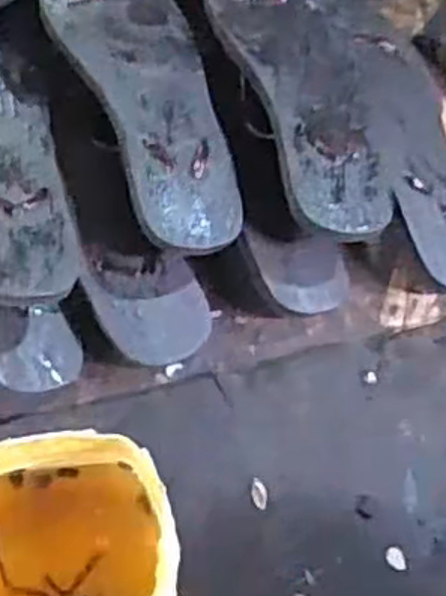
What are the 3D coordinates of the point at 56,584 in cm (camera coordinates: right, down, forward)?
(-9.7, 16.8, 52.0)

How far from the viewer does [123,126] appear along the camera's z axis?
59.9 cm

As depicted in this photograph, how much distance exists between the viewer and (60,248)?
56.8 cm

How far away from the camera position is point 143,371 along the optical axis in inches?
24.24

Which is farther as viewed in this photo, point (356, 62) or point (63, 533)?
point (356, 62)

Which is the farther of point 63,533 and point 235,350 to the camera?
point 235,350

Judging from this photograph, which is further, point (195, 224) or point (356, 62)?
point (356, 62)

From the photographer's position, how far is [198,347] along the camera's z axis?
624 mm

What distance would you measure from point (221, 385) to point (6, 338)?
147 mm

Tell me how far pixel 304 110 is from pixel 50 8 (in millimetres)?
190

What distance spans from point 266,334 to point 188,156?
134 mm

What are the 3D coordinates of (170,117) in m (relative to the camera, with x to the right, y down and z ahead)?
(-0.036, -0.122, 0.620)

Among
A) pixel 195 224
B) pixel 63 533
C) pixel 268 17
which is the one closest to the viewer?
pixel 63 533

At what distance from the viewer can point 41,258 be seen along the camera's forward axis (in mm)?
559

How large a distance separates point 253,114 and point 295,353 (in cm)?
17.1

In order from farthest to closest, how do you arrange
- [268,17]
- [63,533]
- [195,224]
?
[268,17] → [195,224] → [63,533]

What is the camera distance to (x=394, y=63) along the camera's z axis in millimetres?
711

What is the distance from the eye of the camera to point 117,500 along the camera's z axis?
0.542 metres

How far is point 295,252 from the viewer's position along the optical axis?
0.627 metres

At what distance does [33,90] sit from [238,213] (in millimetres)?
173

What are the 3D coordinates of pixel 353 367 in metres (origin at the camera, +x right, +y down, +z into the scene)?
(0.088, 0.047, 0.621)

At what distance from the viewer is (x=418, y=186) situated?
0.643 metres

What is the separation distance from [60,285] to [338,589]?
253mm
